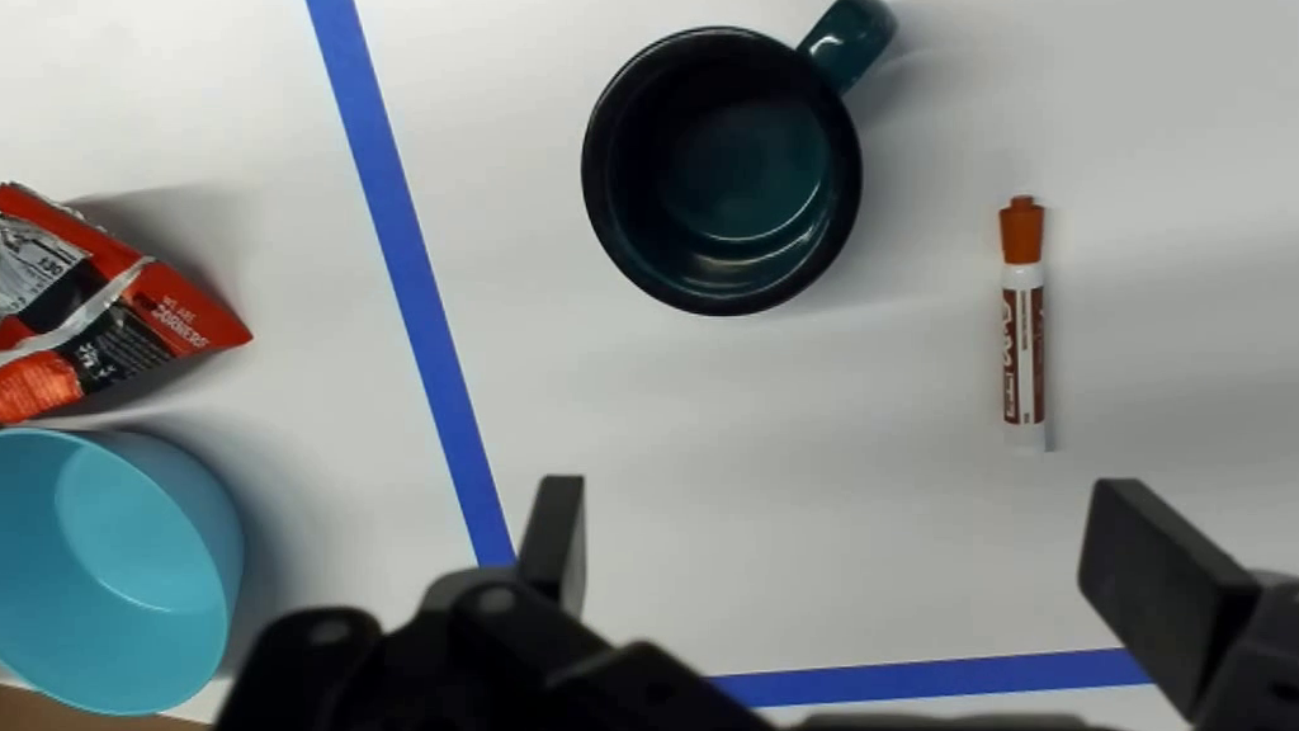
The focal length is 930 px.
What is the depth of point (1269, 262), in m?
0.409
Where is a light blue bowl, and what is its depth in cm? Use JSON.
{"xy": [90, 567], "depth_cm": 57.7}
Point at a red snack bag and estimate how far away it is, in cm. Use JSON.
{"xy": [39, 315], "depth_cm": 44.0}
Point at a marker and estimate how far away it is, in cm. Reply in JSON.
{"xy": [1023, 340], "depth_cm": 42.3}
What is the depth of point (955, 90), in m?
0.406
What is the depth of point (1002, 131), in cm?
40.8
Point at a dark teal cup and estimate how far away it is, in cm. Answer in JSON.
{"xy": [722, 174], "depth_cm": 42.2}
